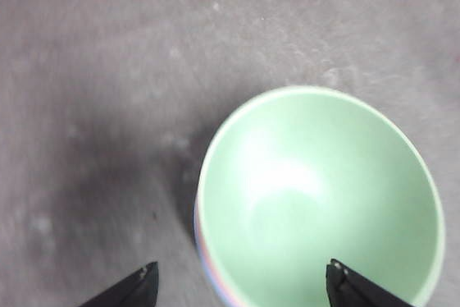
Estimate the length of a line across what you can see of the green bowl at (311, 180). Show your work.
Actual size ~ 15.7 cm
Edge pixels: (206, 270), (421, 159)
Apparent size = sqrt((421 - 206)**2 + (270 - 159)**2) = 242 px
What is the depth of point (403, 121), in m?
0.384
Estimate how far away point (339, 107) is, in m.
0.250
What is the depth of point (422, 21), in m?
0.434
